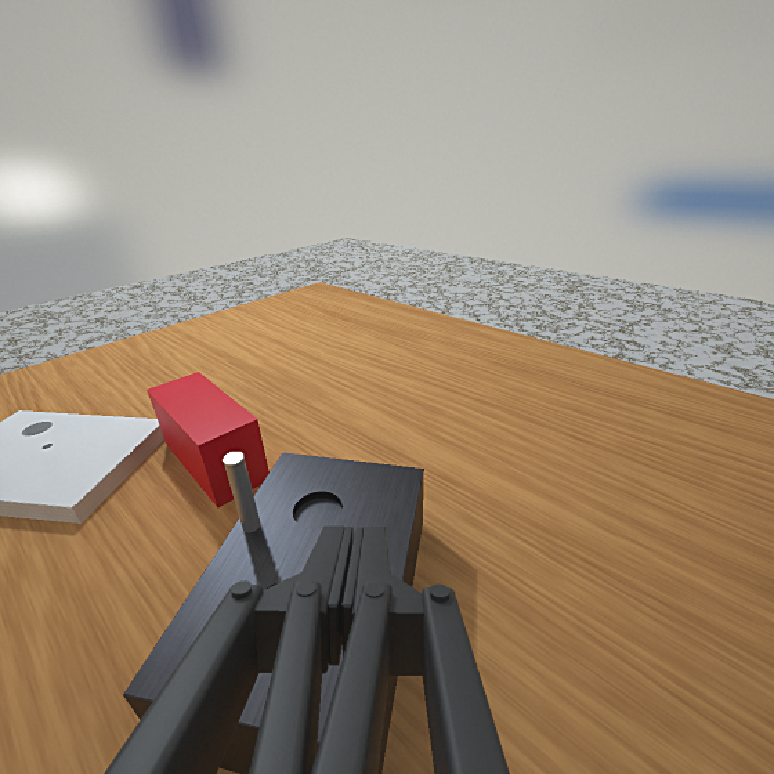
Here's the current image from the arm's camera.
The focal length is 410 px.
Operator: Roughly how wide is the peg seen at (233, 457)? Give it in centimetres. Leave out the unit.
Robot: 1.0
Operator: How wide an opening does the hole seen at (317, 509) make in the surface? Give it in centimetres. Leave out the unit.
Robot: 3.1
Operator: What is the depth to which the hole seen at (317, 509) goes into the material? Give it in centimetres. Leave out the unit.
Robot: 0.6
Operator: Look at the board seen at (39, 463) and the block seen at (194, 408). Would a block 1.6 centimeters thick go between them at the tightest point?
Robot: no
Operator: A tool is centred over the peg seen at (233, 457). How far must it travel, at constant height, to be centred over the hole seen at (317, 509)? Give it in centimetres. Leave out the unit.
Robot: 3.9
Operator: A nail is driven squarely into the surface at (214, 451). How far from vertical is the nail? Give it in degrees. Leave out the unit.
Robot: 90
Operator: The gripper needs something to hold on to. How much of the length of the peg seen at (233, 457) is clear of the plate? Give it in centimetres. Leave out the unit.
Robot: 5.1
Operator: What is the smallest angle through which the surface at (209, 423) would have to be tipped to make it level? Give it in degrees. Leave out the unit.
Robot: 0
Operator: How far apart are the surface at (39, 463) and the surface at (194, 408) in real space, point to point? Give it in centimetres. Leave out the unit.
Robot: 15.0
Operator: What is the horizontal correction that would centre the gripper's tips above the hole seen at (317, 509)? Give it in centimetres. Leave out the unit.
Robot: 10.2
